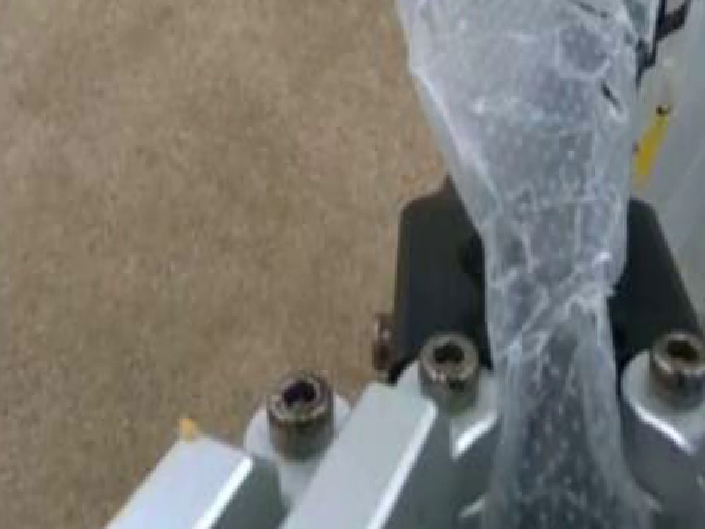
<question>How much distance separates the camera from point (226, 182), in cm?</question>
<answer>51.2</answer>
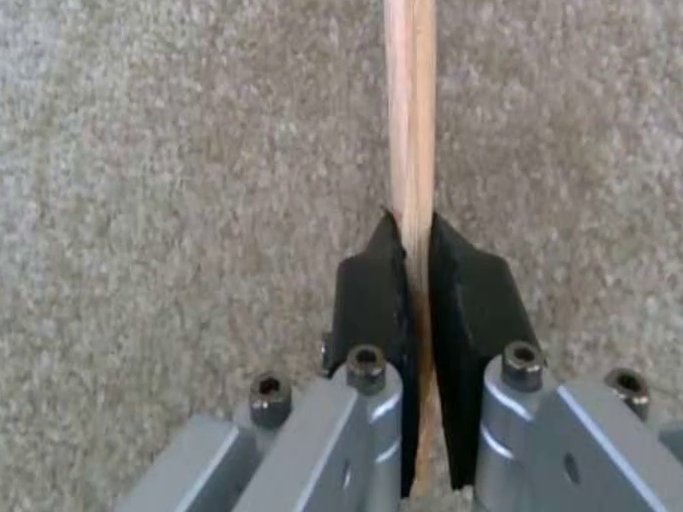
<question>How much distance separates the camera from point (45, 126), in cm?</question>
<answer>15.9</answer>
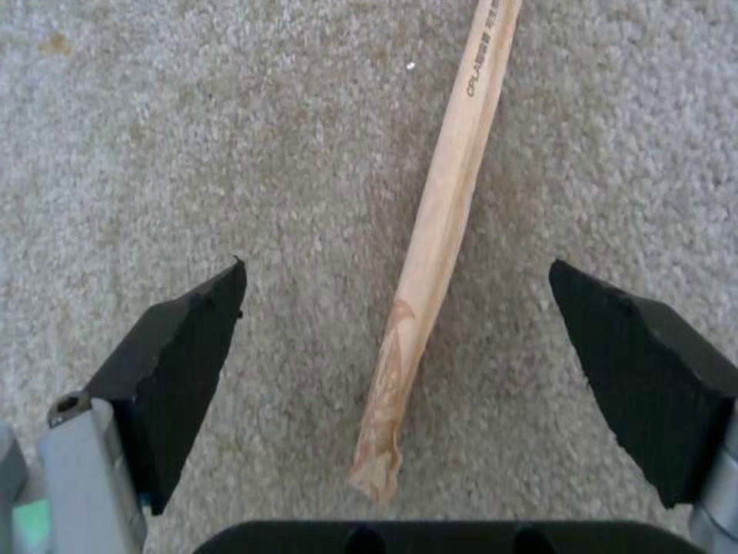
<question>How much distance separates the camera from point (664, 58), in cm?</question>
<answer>13.6</answer>
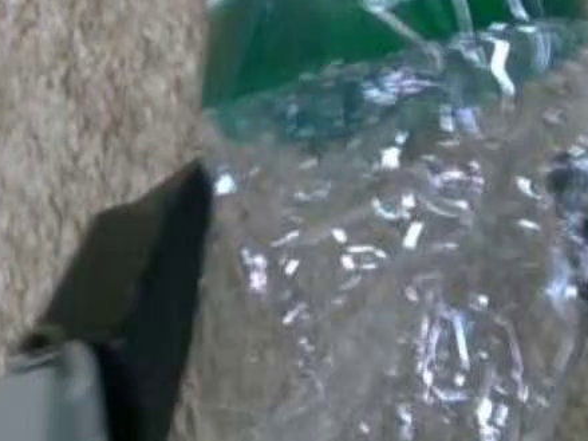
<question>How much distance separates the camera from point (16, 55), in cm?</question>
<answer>15.6</answer>
